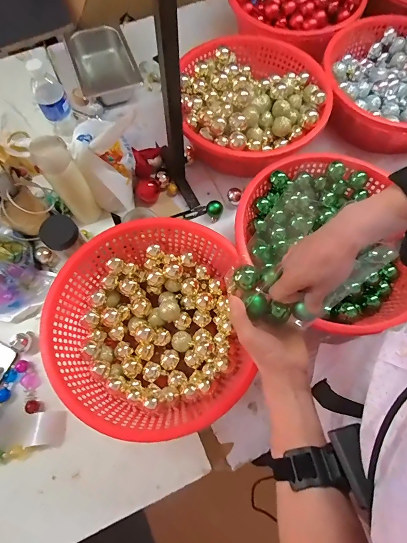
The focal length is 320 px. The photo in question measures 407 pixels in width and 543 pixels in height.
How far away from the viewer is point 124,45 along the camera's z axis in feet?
2.882

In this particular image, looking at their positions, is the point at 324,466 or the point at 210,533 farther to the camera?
the point at 210,533

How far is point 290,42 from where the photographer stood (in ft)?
2.589

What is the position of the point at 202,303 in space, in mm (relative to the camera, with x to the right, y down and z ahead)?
(-1, 61, 607)

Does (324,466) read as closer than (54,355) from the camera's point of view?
Yes

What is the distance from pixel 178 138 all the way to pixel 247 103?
16.2cm

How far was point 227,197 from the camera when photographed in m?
0.766

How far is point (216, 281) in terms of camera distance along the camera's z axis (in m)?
0.624

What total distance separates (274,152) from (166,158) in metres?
0.270

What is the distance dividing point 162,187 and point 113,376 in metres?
0.439

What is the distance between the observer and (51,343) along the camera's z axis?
20.58 inches

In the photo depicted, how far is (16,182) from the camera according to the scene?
610mm

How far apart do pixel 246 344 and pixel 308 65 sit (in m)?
0.711

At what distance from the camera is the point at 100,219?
0.748m

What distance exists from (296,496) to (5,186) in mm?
660

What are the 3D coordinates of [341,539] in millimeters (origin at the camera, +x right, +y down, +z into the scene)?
(127, 246, 293)

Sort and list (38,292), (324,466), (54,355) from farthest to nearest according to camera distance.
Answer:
(38,292)
(54,355)
(324,466)

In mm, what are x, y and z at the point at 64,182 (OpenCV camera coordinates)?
(-268, -171, 615)

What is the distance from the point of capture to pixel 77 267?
0.583 m

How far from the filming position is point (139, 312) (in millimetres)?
609

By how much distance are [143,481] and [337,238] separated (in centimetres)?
53.2

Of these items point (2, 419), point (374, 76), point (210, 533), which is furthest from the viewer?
point (210, 533)

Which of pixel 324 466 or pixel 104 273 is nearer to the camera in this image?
pixel 324 466
